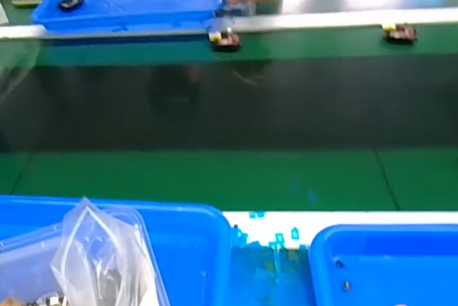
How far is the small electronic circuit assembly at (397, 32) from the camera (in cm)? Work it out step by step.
Edge pixels: (384, 34), (416, 34)
Actual span ≈ 5.2 cm
Span in pixels = 416 - 384 = 32 px
Focal length ≈ 410 px
Depth = focal length · actual span / span in pixels = 410 · 5.2 / 32 = 66.6 cm
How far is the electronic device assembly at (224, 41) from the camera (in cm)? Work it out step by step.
Edge pixels: (209, 39), (240, 40)
Actual span ≈ 5.1 cm
Span in pixels = √((240 - 209)² + (40 - 39)²) = 31 px
Depth = focal length · actual span / span in pixels = 410 · 5.1 / 31 = 67.5 cm
